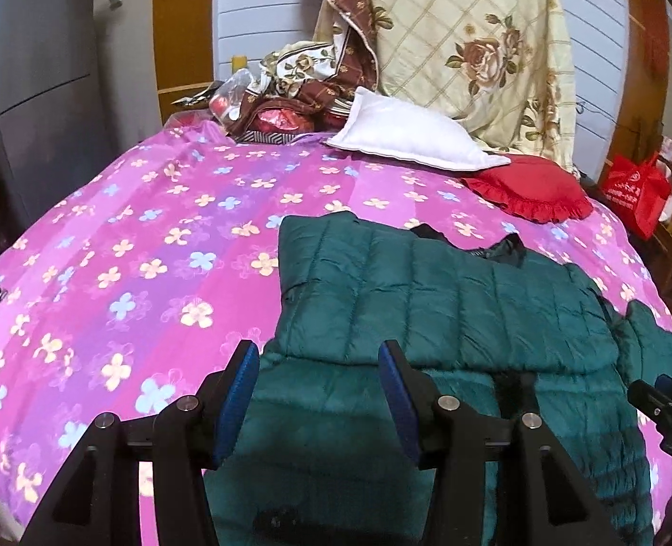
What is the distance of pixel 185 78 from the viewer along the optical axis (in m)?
0.949

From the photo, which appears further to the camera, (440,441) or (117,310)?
(117,310)

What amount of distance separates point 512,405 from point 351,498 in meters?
0.153

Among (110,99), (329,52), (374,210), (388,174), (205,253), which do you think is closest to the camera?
(205,253)

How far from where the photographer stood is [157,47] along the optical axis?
840mm

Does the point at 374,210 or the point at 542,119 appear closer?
the point at 374,210

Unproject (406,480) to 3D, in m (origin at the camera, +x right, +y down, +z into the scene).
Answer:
(0.049, 0.140, 0.158)

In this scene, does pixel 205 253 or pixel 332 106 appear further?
pixel 332 106

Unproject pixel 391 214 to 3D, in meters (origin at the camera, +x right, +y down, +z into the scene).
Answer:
(0.090, -0.095, 0.465)

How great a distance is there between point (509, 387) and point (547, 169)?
2.051 ft

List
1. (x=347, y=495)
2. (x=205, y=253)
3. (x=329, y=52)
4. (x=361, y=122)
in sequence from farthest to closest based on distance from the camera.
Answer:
(x=329, y=52) → (x=361, y=122) → (x=205, y=253) → (x=347, y=495)

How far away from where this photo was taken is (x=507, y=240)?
38.6cm

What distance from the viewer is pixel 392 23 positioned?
65.0cm

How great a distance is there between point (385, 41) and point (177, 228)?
819 mm

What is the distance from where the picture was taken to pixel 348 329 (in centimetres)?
23.3

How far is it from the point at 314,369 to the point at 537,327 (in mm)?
222

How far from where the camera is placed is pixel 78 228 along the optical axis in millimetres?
387

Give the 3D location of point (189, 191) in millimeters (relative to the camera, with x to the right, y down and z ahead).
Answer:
(-275, -155, 488)

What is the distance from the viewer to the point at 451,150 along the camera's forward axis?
60.0cm

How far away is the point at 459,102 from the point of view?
0.770 metres

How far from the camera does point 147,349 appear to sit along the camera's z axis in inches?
9.62

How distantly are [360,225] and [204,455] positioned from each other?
332 mm

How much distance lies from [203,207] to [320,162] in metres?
0.276
